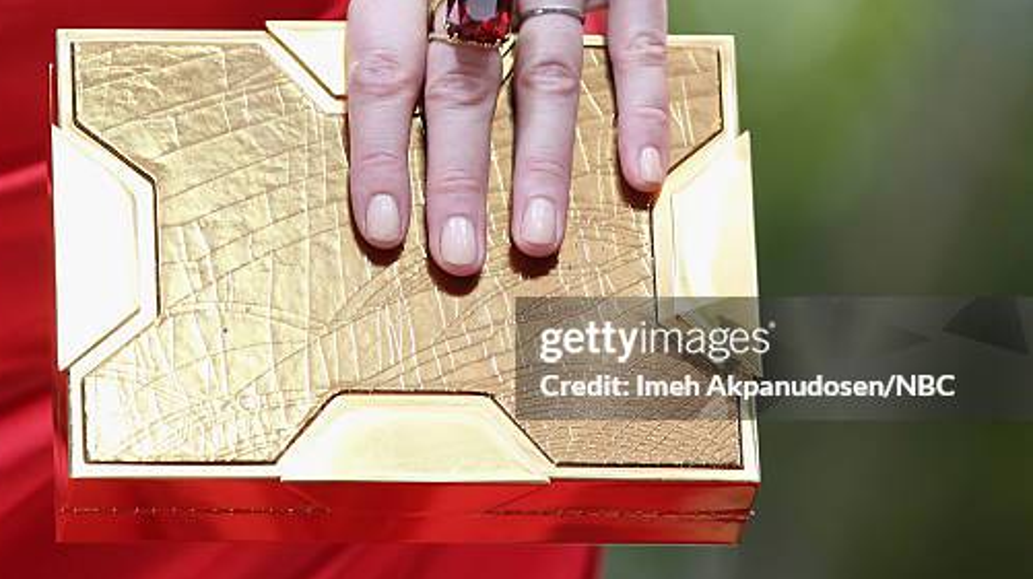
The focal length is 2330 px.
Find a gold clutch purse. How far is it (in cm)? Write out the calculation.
Position in the image: (355, 332)
Edge pixels: (58, 264), (751, 413)
Size in the image = √((751 - 58)² + (413 - 264)²) = 709 px
Actual size ≈ 17.5 cm
Distance from the camera = focal length × actual size / size in the image = 2330 × 17.5 / 709 = 57.5 cm
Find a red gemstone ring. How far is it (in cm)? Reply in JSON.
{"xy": [477, 5], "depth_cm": 57.9}
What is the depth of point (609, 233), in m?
0.591
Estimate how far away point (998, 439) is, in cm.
79.3
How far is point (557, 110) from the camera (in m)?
0.591
